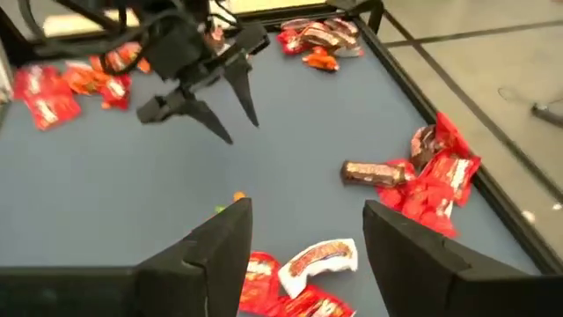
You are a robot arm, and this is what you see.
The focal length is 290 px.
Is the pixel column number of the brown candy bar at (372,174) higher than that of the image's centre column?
Yes.
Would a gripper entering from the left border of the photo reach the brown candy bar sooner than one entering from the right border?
No.
